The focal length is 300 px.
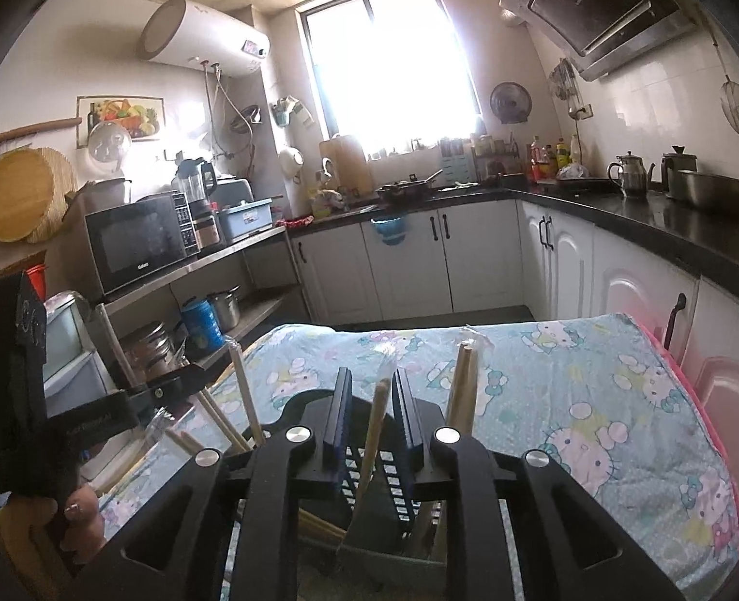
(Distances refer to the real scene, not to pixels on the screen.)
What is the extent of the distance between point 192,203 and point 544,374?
4.309 feet

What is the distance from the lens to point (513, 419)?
29.9 centimetres

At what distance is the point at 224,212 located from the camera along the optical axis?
1.245m

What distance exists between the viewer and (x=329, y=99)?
1914 mm

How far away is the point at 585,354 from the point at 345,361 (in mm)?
402

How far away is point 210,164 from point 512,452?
143.3 centimetres

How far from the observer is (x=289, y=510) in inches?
2.10

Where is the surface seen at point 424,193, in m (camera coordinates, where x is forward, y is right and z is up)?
(1.525, 0.296, 0.579)

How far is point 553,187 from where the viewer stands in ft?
2.937

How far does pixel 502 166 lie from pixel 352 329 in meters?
1.413

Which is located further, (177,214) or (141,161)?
(141,161)

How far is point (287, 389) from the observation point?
0.468m

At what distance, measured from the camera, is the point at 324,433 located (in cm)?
8.3

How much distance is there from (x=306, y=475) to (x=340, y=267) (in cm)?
163.6

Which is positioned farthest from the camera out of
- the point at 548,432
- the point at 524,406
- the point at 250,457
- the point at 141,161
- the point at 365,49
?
the point at 365,49

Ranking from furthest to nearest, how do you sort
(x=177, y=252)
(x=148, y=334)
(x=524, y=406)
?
(x=177, y=252)
(x=148, y=334)
(x=524, y=406)

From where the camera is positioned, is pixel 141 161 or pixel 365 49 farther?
pixel 365 49

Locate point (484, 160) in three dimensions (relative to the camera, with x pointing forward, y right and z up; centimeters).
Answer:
(167.3, 74.4, 91.4)

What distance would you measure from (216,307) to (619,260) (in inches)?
55.95

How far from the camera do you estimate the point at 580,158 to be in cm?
119.0

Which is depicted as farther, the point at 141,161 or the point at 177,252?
the point at 141,161

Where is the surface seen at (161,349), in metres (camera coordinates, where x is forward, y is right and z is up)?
(0.797, -0.686, -0.160)

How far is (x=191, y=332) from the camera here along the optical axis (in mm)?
1013
